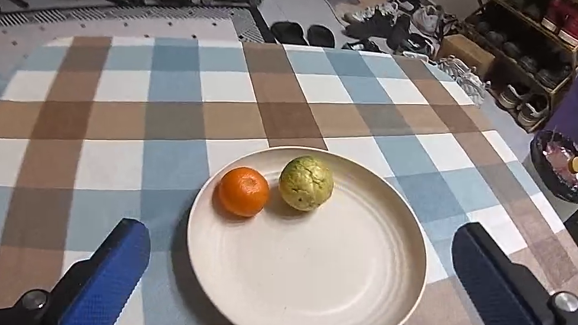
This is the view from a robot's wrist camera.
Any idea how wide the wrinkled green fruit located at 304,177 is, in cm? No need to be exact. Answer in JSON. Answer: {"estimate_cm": 5}
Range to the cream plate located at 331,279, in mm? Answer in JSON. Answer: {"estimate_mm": 274}
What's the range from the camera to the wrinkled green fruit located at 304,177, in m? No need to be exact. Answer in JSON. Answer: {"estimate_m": 0.30}
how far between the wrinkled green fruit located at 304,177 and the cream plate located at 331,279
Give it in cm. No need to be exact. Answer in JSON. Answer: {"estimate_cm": 9}
